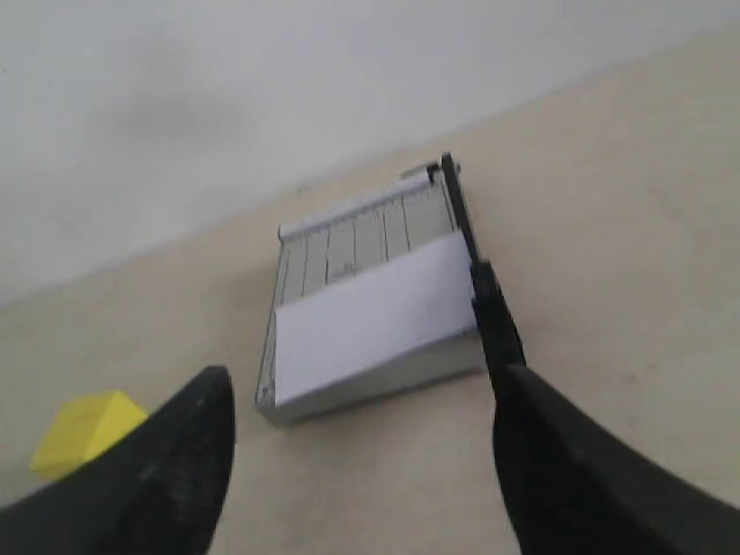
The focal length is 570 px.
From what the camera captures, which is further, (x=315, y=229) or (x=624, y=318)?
(x=315, y=229)

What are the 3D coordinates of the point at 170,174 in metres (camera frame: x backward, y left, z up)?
(-0.701, 0.242, 0.097)

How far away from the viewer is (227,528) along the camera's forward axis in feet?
1.283

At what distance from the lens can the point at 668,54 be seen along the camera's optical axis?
589 mm

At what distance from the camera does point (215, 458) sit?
0.105 meters

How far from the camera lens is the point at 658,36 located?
59.7 centimetres

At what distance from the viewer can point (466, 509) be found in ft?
1.077

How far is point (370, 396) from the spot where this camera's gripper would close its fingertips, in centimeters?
29.4

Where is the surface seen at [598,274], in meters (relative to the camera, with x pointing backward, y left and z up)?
(-0.412, -0.165, -0.015)

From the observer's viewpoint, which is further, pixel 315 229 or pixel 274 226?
pixel 274 226

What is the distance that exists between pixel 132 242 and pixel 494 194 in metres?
0.495

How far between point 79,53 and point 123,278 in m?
0.288

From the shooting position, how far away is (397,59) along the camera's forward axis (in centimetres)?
61.1

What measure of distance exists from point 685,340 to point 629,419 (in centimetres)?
6.3

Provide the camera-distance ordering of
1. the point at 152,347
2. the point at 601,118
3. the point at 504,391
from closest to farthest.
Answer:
the point at 504,391 → the point at 601,118 → the point at 152,347

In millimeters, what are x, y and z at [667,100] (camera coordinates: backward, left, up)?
(-532, -277, 142)

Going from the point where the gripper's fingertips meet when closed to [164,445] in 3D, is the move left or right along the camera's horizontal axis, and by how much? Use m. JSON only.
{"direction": "left", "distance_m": 0.029}

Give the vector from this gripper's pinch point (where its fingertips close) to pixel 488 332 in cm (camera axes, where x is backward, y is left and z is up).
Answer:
(-21.3, -7.1, -1.4)

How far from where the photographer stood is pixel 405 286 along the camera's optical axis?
1.430ft

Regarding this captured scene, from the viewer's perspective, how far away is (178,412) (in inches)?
3.69

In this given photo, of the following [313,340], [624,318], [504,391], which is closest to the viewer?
[504,391]

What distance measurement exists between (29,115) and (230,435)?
67.3cm

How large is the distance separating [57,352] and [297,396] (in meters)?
0.429

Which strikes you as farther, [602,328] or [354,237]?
[354,237]

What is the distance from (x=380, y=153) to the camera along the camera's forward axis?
0.683 metres

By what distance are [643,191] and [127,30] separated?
20.37 inches

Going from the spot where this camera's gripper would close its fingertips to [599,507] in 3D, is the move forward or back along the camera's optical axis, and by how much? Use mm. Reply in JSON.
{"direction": "back", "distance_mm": 47}
